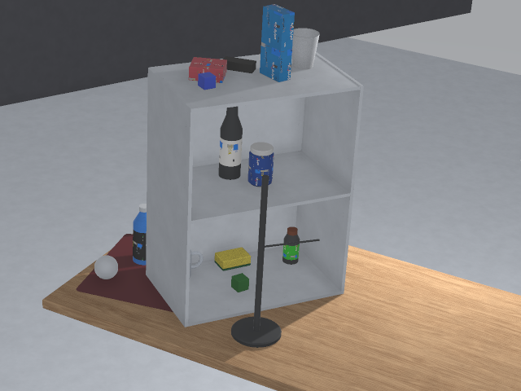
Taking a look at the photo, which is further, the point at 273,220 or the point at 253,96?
the point at 273,220

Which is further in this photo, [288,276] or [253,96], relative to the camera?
[288,276]

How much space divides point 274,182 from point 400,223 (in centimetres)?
255.3

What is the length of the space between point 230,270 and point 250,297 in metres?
0.156

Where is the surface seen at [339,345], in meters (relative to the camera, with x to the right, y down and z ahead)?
(0.207, 0.392, 3.179)

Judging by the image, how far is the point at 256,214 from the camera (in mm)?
3528

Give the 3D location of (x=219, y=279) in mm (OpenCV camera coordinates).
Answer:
(-116, 237, 3428)

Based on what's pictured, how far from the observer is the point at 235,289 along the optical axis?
337.7 cm

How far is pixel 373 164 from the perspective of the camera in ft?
20.800

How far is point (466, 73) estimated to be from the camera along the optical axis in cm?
761.1

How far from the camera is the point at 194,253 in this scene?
134.81 inches

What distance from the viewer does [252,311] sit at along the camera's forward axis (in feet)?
10.820

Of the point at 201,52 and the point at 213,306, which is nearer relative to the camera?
the point at 213,306

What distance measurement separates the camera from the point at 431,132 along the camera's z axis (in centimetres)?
676.0

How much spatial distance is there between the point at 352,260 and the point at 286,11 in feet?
2.817

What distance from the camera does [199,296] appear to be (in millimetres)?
3344

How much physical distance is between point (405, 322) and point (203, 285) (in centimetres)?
56.7

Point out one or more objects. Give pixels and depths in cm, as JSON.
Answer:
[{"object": "cup", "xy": [304, 47], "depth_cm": 317.9}, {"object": "jar", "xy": [260, 163], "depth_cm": 323.5}]
